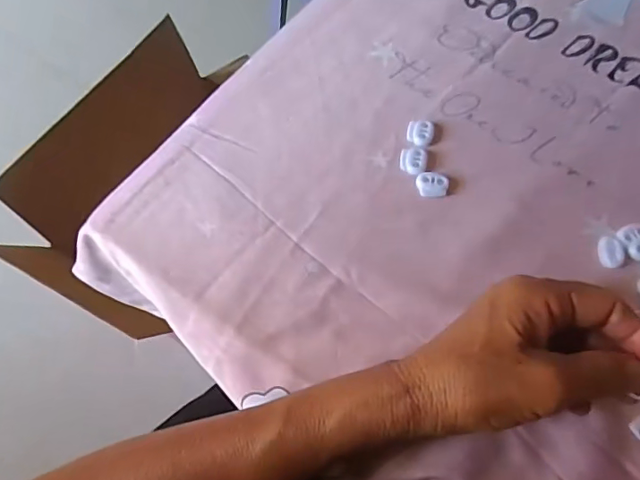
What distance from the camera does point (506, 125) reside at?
378 mm

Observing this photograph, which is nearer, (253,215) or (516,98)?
(253,215)

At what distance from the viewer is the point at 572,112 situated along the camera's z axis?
0.39 metres

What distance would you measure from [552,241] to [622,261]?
0.147 feet

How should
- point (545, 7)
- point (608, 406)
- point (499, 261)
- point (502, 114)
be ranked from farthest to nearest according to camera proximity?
point (545, 7) → point (502, 114) → point (499, 261) → point (608, 406)

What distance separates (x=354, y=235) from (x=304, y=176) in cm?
5.8

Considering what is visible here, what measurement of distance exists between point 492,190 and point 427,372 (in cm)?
16.4

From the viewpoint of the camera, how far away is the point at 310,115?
38.4 cm

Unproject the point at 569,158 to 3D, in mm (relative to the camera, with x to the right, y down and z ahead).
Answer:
(183, -60, 369)

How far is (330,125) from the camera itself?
0.38 meters

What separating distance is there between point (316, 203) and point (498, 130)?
150 millimetres

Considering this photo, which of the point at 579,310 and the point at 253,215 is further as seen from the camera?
the point at 253,215

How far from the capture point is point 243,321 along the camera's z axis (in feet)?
1.02

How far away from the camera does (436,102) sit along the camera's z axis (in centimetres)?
38.9

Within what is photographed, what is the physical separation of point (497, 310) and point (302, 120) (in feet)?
0.68

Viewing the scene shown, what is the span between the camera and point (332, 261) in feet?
1.08

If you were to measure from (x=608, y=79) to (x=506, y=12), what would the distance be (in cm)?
10.1

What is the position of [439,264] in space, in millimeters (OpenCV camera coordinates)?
(77, 16, 326)

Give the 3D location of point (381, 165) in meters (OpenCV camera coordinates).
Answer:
(0.045, -0.054, 0.365)

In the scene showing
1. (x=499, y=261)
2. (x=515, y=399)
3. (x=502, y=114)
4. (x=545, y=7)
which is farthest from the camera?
(x=545, y=7)

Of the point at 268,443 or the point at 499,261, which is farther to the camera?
the point at 499,261

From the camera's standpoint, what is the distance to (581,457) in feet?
0.92

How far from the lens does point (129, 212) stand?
344mm
